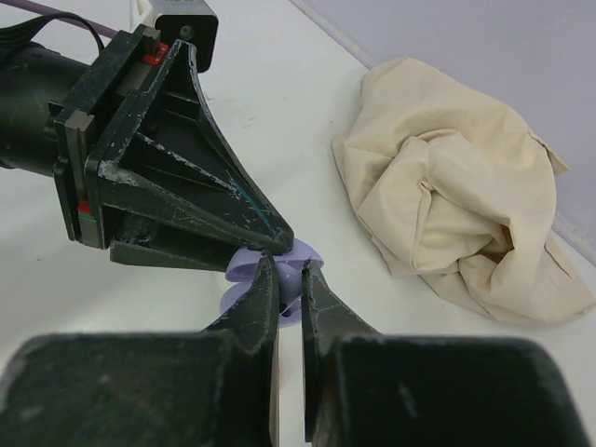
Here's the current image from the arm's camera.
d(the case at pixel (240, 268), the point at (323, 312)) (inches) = 2.9
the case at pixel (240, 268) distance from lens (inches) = 6.2
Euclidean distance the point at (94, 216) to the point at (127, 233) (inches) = 0.7
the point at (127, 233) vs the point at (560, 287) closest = point at (127, 233)
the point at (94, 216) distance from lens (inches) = 5.9
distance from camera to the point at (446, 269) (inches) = 15.5
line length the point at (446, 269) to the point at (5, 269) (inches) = 16.6
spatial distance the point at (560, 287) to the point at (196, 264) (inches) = 16.9
